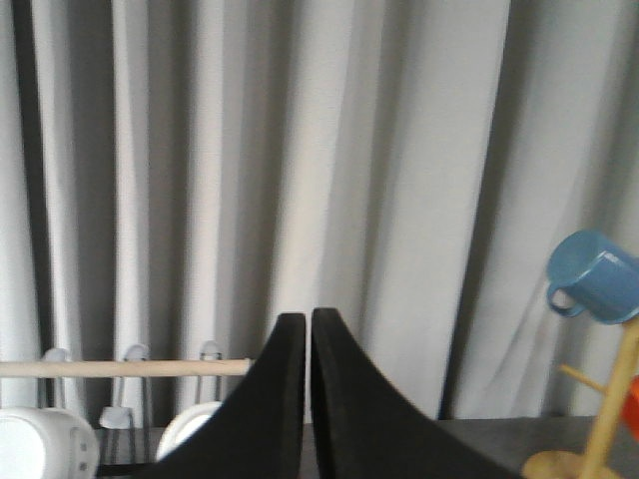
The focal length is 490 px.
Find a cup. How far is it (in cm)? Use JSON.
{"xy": [589, 266], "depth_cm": 46.0}
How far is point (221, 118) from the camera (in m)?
0.506
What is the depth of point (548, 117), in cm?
56.8
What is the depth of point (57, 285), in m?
0.512
